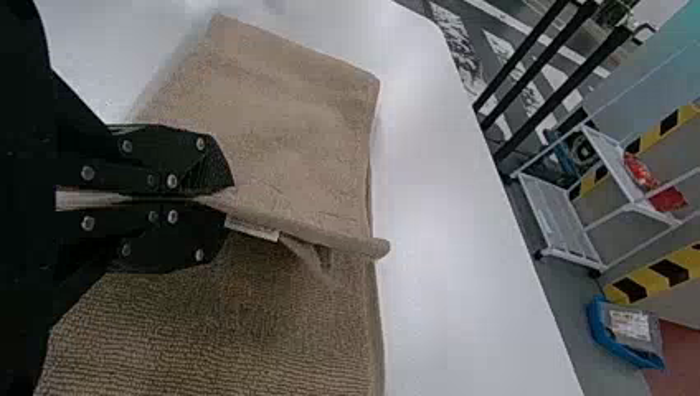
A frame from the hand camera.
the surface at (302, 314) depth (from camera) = 0.21m
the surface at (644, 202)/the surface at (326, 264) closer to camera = the surface at (326, 264)
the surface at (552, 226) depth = 1.86m
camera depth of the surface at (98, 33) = 0.29m
